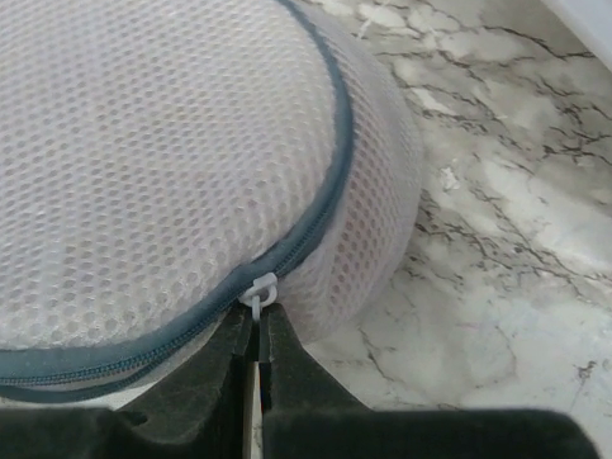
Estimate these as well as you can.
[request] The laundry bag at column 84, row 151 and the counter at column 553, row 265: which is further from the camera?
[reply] counter
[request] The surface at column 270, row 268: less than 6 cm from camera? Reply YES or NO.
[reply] NO.
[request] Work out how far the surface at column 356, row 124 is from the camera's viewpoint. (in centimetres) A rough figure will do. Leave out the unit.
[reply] 16
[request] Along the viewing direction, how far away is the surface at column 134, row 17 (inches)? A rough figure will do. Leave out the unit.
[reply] 7
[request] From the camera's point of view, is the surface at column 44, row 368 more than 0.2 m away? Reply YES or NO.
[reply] NO.
